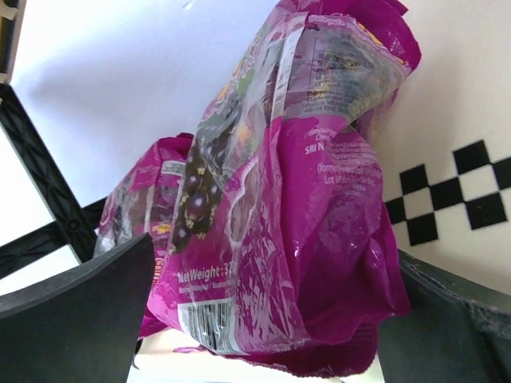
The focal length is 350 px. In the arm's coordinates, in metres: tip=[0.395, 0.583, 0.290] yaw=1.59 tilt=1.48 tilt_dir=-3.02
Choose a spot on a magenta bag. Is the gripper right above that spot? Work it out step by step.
Magenta bag: at (279, 286)
Spot straight below the gripper: (254, 241)
Error right in the picture ≈ 0.040 m
Error up in the picture ≈ -0.035 m
Picture right, in the arm's axes = (cos(yaw), sin(yaw)) = (cos(1.59), sin(1.59)) = (-0.019, 1.000)
Picture up, in the arm's axes = (-sin(yaw), cos(yaw)) = (-1.000, -0.019)
Move = error right × picture right + error up × picture up = 0.040 × (-0.019, 1.000) + (-0.035) × (-1.000, -0.019) = (0.034, 0.041) m
Goal = tip + move = (0.395, 0.583) + (0.034, 0.041) = (0.429, 0.624) m
Length of the move = √(0.034² + 0.041²) = 0.053 m
Lined up (within 0.02 m)? 0.053 ≥ 0.02, so no
